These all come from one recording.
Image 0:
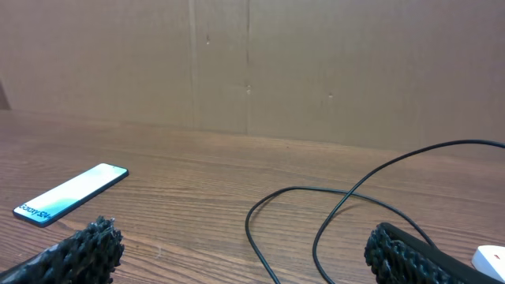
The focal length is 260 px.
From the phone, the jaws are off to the right as seen in the photo.
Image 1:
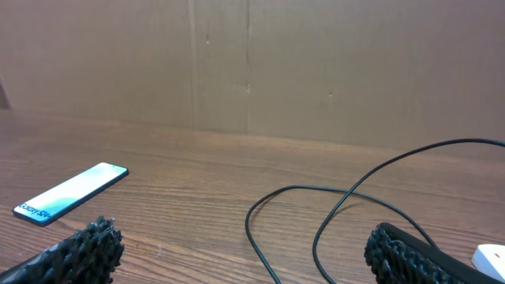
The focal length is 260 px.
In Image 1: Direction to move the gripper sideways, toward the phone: left.
